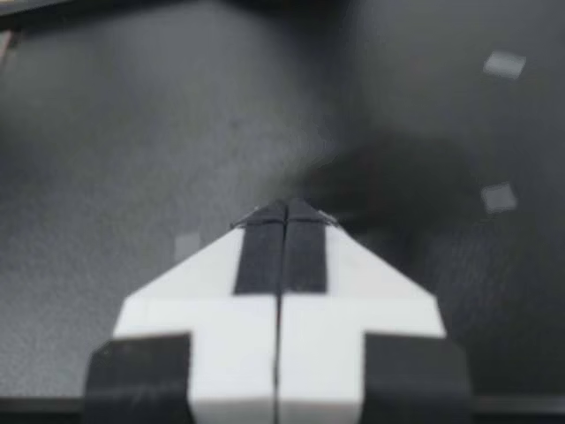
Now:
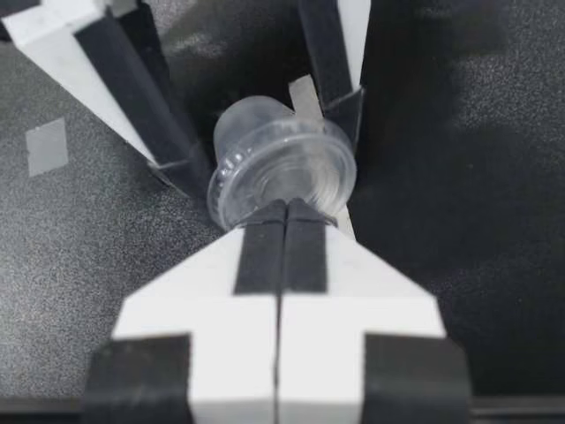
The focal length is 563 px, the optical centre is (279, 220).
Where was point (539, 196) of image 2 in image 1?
[453, 308]
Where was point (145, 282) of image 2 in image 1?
hidden
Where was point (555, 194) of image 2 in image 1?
[461, 309]
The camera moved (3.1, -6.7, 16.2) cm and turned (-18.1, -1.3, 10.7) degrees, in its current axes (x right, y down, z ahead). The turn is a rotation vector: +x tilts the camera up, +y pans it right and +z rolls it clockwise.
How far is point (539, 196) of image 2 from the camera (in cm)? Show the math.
Same point in image 1: (453, 308)
Lens distortion: small
Corrected for the turn = (453, 308) rotated by (18.1, 1.3, -10.7) degrees = (466, 94)
Disparity in y = 94 - 196 = -102 px
Pixels from centre = 94 - 220 = -126 px
Depth = (focal length · move down - pixels from centre · move ahead) / disparity = (563 · (-6.7) - (-126) · 16.2) / (-102) = (-3772.1 - (-2041.2)) / (-102) = -1730.9 / (-102) = 17.0 cm
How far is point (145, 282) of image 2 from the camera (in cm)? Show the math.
Same point in image 1: hidden, so can't triangulate
Estimated depth ≈ 20.2 cm
